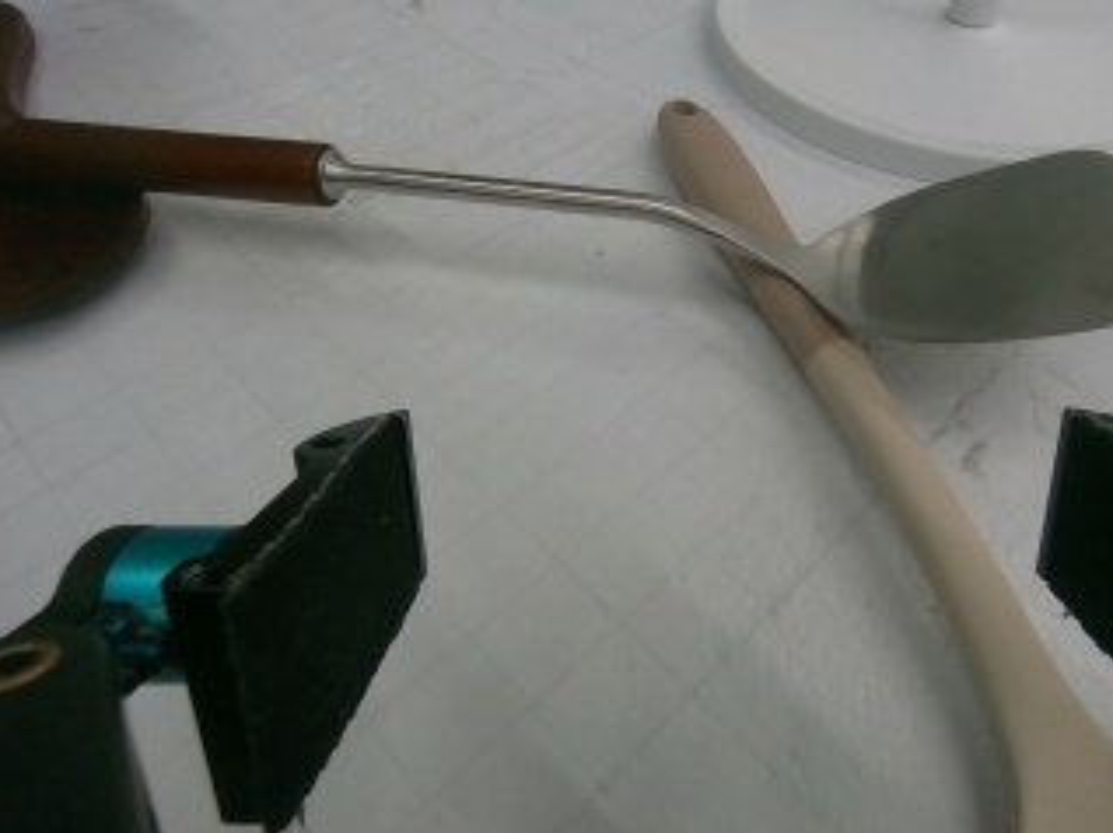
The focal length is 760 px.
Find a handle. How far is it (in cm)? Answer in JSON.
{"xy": [5, 148], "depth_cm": 22.4}
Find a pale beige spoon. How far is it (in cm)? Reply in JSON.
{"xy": [1090, 796], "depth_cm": 12.4}
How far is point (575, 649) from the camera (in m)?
0.151
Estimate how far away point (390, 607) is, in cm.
8.9
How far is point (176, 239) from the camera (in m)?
0.232
